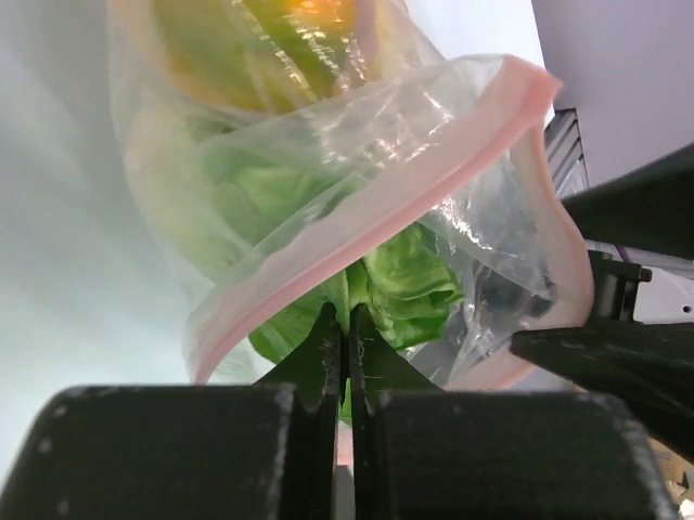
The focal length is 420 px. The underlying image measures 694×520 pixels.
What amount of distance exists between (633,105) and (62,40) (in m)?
0.645

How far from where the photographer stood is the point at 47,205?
0.208 metres

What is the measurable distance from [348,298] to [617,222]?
0.473 ft

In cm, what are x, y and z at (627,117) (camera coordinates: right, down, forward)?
(38.5, -18.9, 58.3)

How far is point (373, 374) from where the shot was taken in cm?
8.4

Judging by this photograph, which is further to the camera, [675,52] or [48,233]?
[675,52]

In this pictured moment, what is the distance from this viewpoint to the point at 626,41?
1.727 ft

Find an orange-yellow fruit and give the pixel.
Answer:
(309, 22)

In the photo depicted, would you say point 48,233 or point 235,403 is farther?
point 48,233

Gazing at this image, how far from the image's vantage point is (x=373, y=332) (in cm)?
11.2

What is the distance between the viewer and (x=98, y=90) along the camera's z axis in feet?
0.714

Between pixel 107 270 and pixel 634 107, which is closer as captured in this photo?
pixel 107 270

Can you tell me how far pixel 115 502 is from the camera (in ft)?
0.096

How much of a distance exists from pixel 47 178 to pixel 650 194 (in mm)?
279

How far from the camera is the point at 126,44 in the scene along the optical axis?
202 mm

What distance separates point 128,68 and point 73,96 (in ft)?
0.105

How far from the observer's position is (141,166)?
220 millimetres

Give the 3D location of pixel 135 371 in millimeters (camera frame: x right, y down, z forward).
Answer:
(-124, 68, 243)
